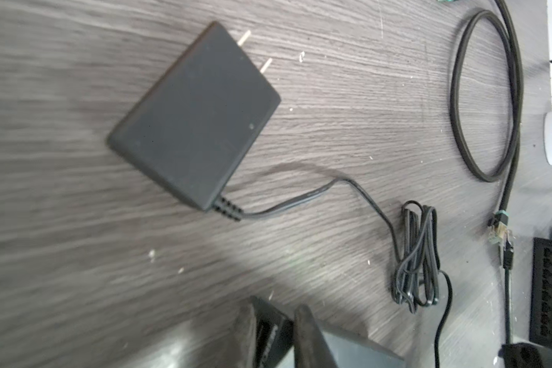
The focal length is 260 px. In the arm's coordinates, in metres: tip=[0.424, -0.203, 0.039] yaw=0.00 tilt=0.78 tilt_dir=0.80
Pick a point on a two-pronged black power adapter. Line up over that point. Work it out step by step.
Two-pronged black power adapter: at (188, 132)
Spot straight below the gripper: (270, 324)
Error right in the picture: about -0.031 m
Error up in the picture: about 0.061 m
Picture right, in the arm's axes = (cos(yaw), sin(yaw)) = (cos(0.00), sin(0.00)) = (1.000, 0.000)
Picture up, in the arm's axes = (-sin(yaw), cos(yaw)) = (0.000, 1.000)
Move = error right * picture right + error up * picture up = -0.031 * (1.000, 0.000) + 0.061 * (0.000, 1.000) = (-0.031, 0.061) m
Goal = tip + move = (0.424, -0.203) + (-0.031, 0.061) = (0.393, -0.142) m
Distance to move = sqrt((-0.031)^2 + 0.061^2) = 0.068 m
Already lined up (within 0.02 m)? 0.068 >= 0.02, so no
